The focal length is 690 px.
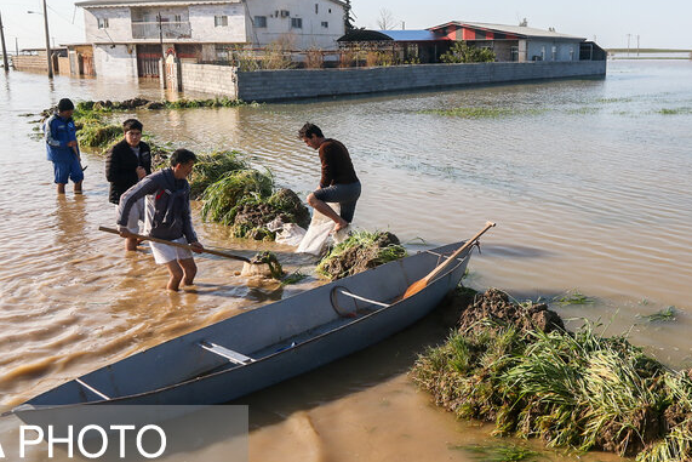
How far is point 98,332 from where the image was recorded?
7030mm

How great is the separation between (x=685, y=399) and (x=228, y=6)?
42782 millimetres

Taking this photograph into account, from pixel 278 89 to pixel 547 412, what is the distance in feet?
94.4

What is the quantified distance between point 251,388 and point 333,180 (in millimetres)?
3895

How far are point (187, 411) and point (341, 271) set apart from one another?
3257 millimetres

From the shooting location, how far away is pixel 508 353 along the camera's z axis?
18.4 ft

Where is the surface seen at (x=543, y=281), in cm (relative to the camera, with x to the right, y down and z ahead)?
(241, 62, 821)

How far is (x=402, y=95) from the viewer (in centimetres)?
3870

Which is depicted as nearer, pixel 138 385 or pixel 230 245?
pixel 138 385

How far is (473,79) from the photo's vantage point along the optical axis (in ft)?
149

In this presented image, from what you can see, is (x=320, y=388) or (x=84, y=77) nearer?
(x=320, y=388)

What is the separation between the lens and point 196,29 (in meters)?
45.1

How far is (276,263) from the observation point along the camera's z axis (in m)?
8.56

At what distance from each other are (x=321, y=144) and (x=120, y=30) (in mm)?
42570

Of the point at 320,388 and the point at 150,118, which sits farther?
the point at 150,118

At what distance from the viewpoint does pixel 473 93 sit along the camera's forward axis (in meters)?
40.5

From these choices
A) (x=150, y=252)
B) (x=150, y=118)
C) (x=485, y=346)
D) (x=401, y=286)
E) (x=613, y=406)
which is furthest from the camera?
(x=150, y=118)

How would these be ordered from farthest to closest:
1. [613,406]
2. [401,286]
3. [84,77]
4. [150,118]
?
[84,77]
[150,118]
[401,286]
[613,406]

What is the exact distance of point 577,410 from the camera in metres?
4.91

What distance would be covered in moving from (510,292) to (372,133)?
590 inches

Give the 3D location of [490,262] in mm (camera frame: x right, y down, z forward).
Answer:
(1924, 419, 9022)

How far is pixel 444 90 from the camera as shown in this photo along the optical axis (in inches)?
1668

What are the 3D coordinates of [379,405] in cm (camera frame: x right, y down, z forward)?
(29, 142, 563)
